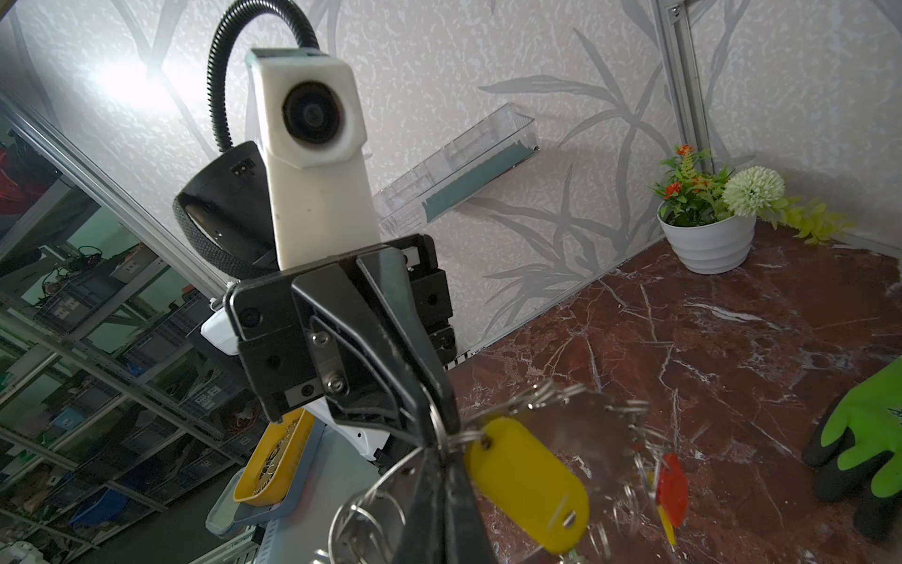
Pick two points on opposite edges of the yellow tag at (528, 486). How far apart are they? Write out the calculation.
True span ~ 2.5 cm
Edge pixels: (504, 513), (556, 456)
Span in pixels = sqrt((556 - 504)**2 + (513 - 456)**2) = 77 px
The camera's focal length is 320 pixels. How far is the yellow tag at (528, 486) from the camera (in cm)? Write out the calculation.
Distance from the camera = focal length * true span / span in pixels = 320 * 2.5 / 77 = 10.4 cm
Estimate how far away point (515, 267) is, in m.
0.784
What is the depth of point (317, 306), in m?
0.119
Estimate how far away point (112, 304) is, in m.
1.934
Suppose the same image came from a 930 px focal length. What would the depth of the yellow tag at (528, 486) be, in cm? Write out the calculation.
Distance from the camera = focal length * true span / span in pixels = 930 * 2.5 / 77 = 30.2 cm
